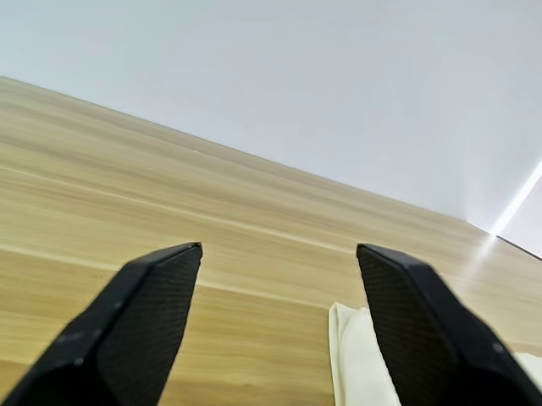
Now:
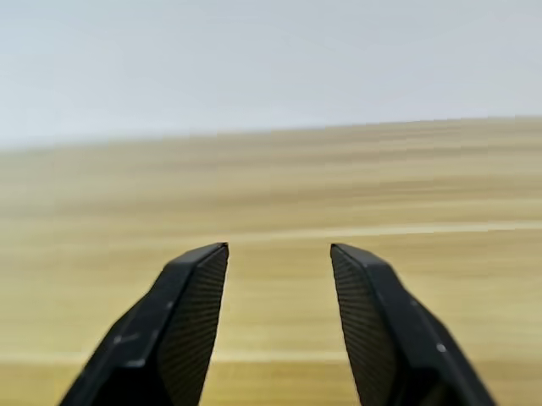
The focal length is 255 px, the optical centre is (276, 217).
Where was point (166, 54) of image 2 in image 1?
[162, 39]
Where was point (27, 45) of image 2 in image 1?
out of view
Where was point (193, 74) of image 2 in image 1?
[182, 65]
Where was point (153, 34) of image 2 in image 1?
[157, 17]
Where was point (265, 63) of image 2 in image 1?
[247, 84]
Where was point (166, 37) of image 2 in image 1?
[168, 26]
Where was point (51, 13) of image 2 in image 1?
out of view
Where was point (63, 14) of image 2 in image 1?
out of view
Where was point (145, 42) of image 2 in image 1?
[146, 20]
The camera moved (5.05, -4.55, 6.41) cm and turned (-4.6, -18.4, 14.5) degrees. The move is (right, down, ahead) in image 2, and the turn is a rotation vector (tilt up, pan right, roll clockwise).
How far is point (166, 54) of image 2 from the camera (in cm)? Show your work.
Match in image 1: (162, 39)
Lens distortion: small
Corrected for the turn = (162, 39) rotated by (4.6, 18.4, -14.5) degrees = (207, 52)
Shift in x = 207 - 166 = 41 px
Pixels from centre = 207 - 276 = -69 px
Depth = (focal length * move right - pixels from centre * move ahead) / shift = (255 * 5.05 - (-69) * 6.41) / 41 = (1287.75 - (-442.29)) / 41 = 1730.04 / 41 = 42.2 cm
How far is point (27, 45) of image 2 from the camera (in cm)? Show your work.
Match in image 1: out of view, so can't triangulate
Depth by eye ~ 42.9 cm
